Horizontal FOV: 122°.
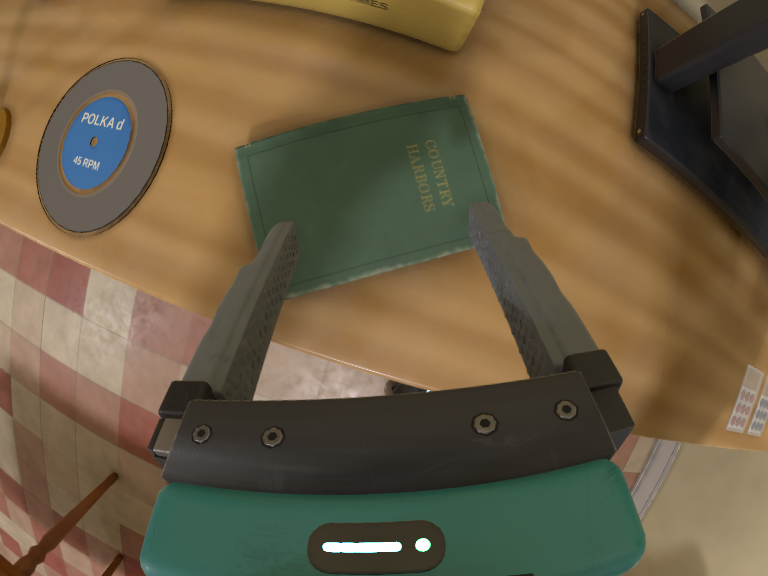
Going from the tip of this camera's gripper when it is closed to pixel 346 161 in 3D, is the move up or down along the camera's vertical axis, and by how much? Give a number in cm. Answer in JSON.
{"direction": "up", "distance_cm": 5.6}

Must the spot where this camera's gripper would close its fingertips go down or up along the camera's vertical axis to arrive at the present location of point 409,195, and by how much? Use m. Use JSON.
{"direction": "up", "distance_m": 0.033}

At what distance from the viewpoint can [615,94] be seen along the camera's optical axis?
0.901 feet

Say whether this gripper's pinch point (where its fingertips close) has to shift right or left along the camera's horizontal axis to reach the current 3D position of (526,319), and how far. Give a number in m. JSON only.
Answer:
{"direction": "right", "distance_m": 0.041}

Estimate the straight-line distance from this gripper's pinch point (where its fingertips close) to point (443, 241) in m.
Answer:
0.084

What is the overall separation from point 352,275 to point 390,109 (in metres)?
0.119

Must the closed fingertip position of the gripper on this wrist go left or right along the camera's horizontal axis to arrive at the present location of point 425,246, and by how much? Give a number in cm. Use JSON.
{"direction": "right", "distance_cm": 2.8}

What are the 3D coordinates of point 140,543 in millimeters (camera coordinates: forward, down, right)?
(1060, 1144, -1090)

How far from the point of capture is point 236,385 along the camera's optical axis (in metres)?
0.089

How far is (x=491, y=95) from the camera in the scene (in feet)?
0.868

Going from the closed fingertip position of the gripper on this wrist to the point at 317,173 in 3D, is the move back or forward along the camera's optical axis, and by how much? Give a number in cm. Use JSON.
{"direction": "forward", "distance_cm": 6.3}

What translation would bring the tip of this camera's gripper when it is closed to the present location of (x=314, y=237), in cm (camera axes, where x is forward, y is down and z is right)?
(6.6, -0.5, -4.5)

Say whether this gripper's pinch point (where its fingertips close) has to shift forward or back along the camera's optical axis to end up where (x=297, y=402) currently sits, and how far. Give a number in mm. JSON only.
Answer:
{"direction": "back", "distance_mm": 101}

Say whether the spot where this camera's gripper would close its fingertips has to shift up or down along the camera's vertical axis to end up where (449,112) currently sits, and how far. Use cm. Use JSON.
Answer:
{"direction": "up", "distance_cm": 9.7}

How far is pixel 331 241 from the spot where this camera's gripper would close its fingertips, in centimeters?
7.5

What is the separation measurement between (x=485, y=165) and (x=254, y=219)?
0.164m

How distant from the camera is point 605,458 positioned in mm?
47

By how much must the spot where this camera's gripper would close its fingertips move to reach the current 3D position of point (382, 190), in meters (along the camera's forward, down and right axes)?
(0.067, -0.036, 0.000)

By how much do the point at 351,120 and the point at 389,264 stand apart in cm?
10.3

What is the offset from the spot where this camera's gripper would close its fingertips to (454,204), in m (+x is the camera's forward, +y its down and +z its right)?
(0.072, -0.028, 0.049)
